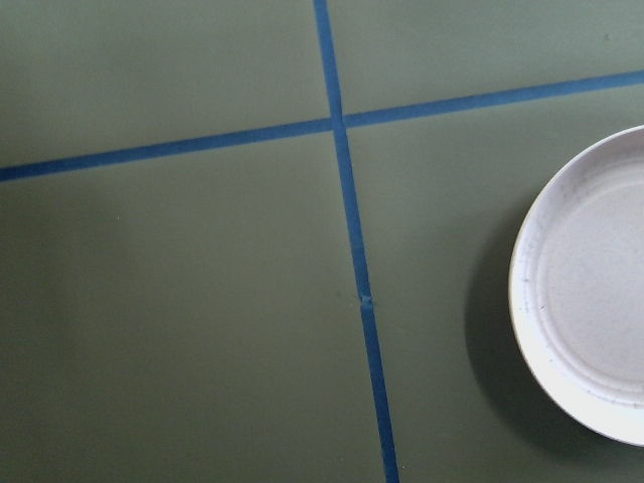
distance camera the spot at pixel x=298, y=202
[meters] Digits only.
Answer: 0.349
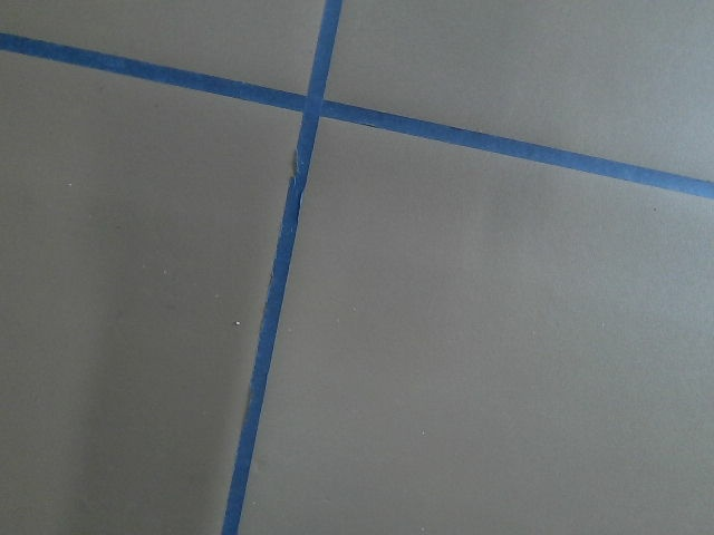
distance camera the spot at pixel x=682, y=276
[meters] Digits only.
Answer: 0.330
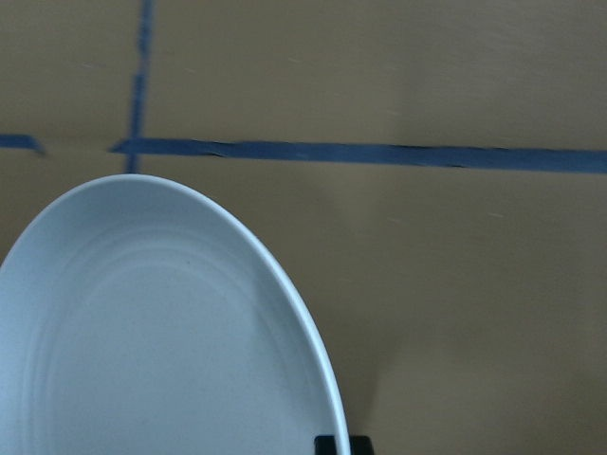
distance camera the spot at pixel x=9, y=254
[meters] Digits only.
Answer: 0.221
